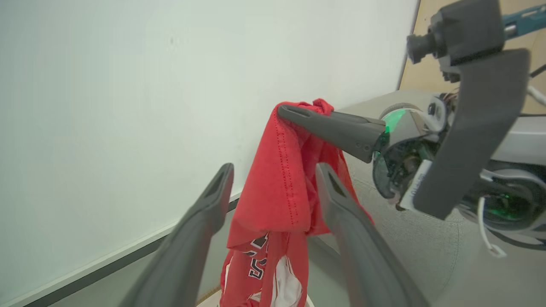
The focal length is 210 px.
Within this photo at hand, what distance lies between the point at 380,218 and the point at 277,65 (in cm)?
56.1

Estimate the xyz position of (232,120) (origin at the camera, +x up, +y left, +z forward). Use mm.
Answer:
(138, 138, 661)

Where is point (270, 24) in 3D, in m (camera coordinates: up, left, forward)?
(0.422, 0.016, 0.618)

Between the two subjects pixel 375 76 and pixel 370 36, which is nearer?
pixel 370 36

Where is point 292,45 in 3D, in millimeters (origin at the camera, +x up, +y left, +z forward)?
(406, -60, 702)

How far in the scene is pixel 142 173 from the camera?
0.542 meters

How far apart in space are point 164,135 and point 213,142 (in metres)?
0.143

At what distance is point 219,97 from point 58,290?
682 millimetres

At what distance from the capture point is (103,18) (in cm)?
38.1

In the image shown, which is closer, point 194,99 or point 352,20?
point 194,99

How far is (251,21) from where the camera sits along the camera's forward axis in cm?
57.9

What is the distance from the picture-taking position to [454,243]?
367 mm

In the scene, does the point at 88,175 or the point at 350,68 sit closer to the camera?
the point at 88,175

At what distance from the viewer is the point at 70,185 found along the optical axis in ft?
1.463

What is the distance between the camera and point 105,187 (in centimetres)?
49.6

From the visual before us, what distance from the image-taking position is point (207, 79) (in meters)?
0.563

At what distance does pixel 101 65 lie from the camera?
0.408 meters

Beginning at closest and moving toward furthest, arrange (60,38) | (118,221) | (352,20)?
1. (60,38)
2. (118,221)
3. (352,20)

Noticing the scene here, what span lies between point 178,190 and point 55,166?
28.6 cm

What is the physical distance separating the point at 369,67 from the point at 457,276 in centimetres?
99.3

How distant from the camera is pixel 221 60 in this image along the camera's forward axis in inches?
22.37

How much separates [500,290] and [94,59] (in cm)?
117.2

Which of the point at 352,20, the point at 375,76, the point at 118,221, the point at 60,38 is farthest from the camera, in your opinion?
the point at 375,76
